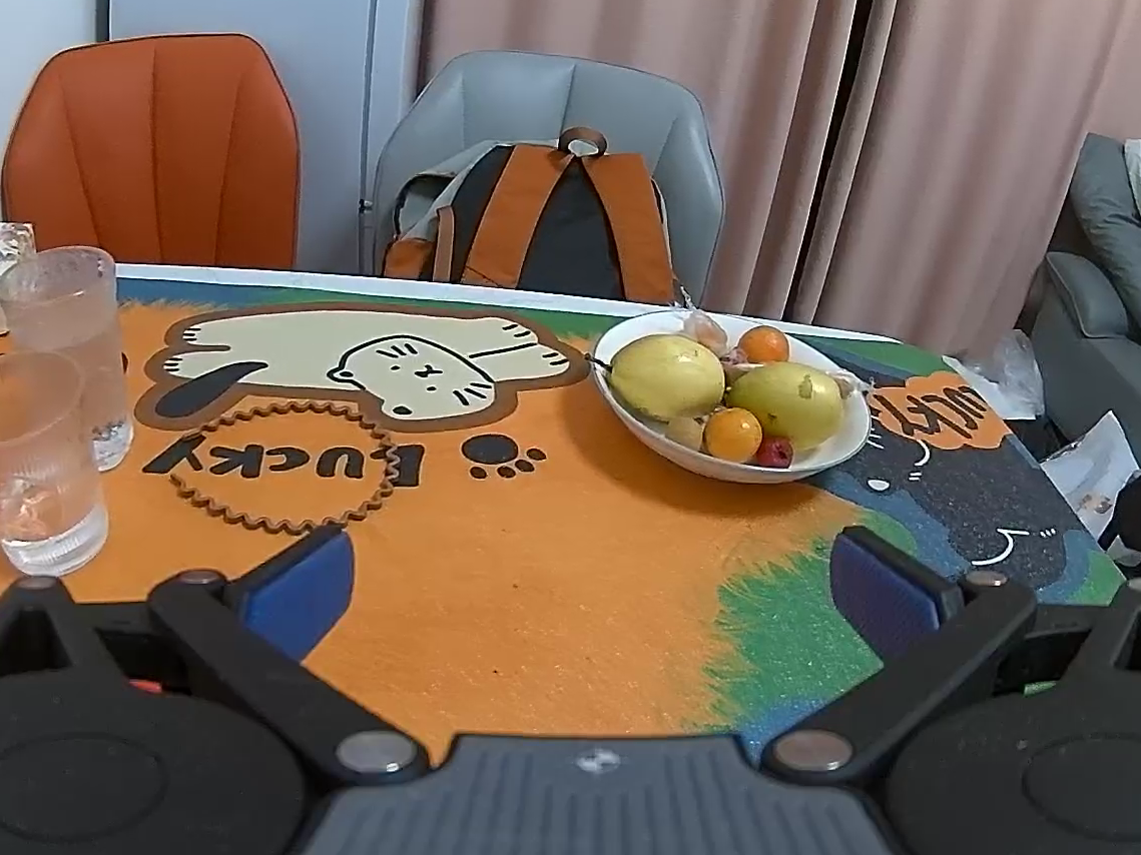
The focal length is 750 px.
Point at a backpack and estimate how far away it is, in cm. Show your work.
Location: (555, 219)
Opposite edges: (400, 193), (663, 220)
Span in the image = √((663 - 400)² + (220 - 193)²) = 264 px
Physical span ≈ 34.3 cm
Distance = focal length × physical span / span in the image = 750 × 34.3 / 264 = 97.4 cm
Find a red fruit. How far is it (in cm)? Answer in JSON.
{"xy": [772, 455], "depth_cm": 47.9}
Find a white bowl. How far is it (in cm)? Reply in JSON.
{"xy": [850, 437], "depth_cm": 49.9}
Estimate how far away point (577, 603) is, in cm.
38.1
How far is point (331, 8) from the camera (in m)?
1.040
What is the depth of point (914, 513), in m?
0.488
